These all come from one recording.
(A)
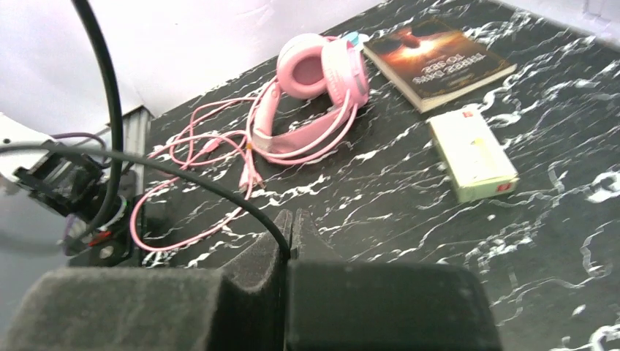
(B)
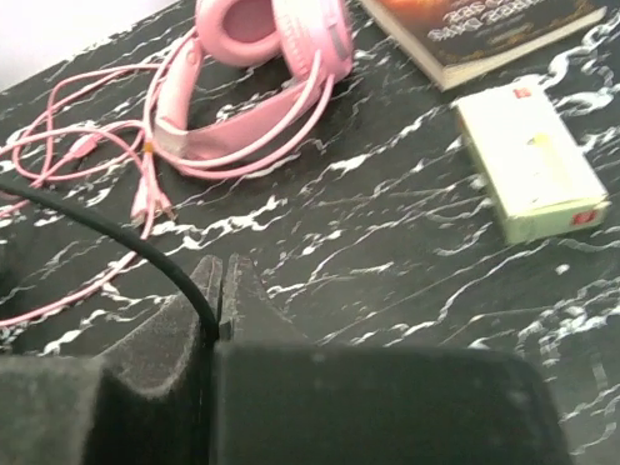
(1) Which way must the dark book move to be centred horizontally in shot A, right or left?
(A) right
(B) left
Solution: (B)
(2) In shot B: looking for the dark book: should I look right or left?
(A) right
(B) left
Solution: (A)
